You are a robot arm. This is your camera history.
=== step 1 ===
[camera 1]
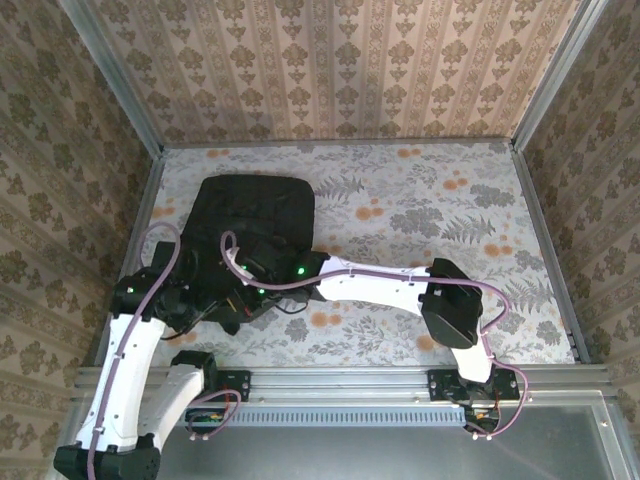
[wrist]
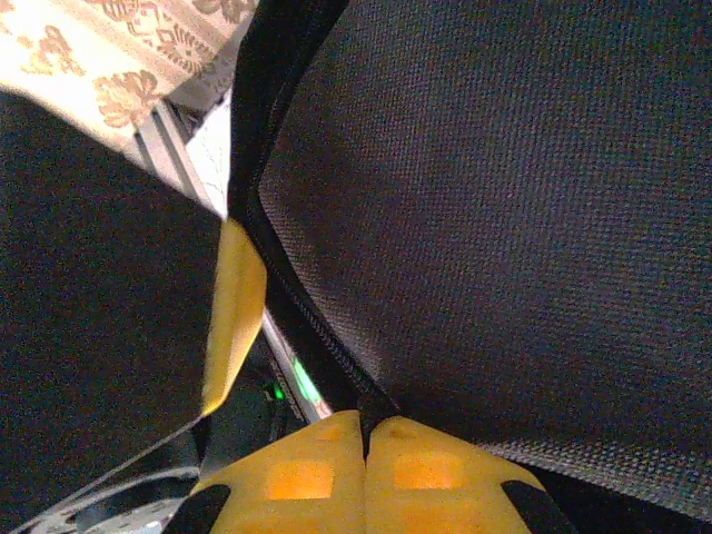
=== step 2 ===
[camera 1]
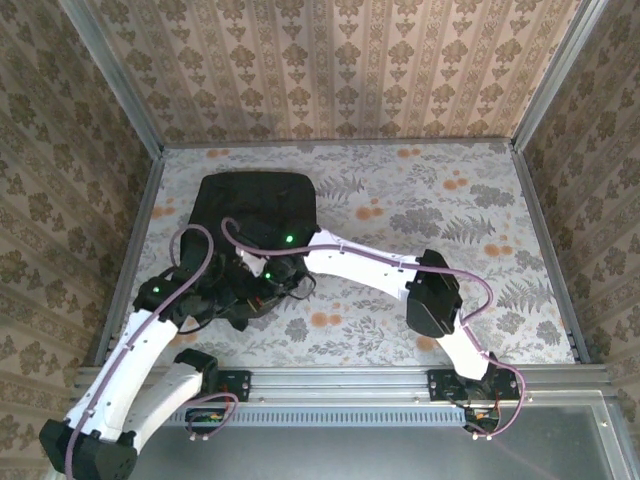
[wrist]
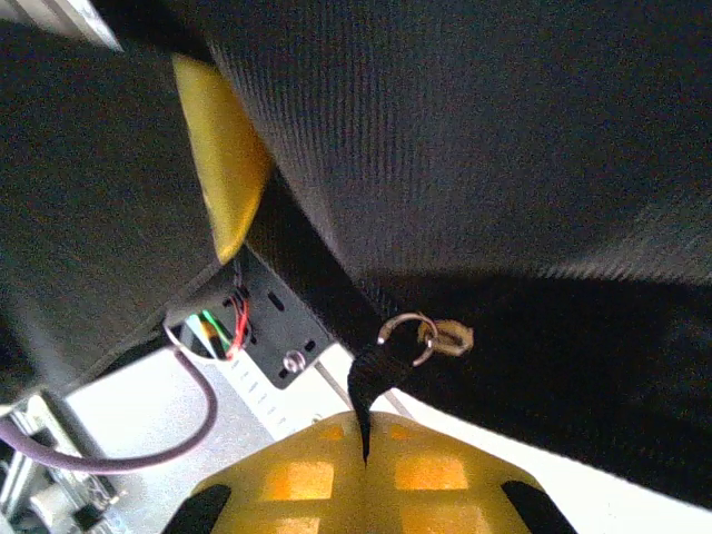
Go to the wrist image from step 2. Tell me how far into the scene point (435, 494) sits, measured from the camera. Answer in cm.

6.6 cm

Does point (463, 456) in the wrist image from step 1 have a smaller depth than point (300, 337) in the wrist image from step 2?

yes

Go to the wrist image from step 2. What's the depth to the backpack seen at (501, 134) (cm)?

6.0 cm

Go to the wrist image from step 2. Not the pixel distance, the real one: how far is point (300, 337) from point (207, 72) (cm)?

22.4 cm

